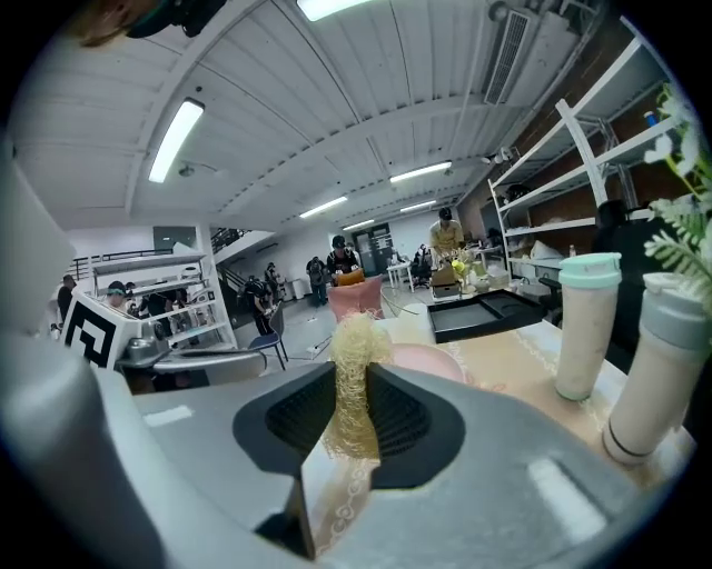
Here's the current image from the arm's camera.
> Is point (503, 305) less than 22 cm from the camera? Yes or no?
no
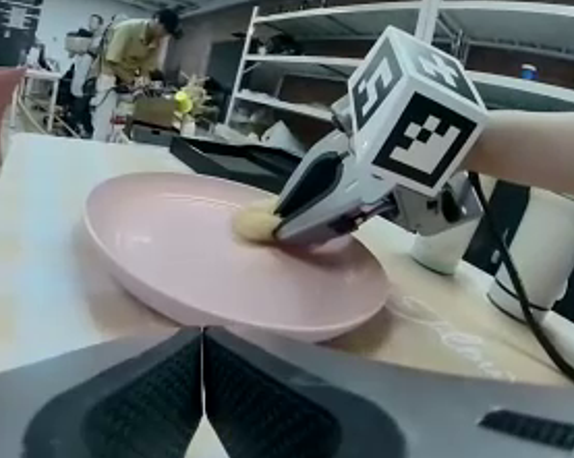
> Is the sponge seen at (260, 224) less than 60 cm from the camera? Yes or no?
yes
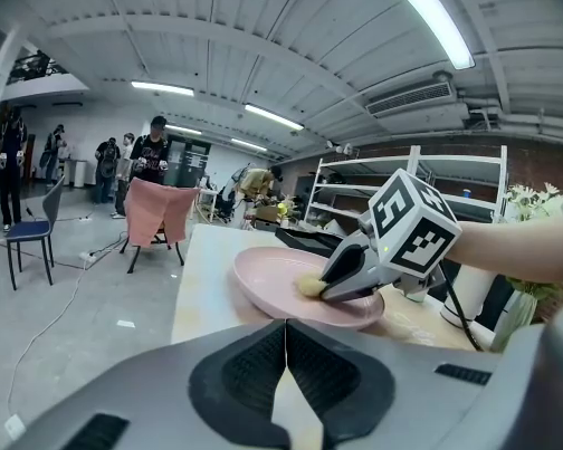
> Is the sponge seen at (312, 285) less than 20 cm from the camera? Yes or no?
no
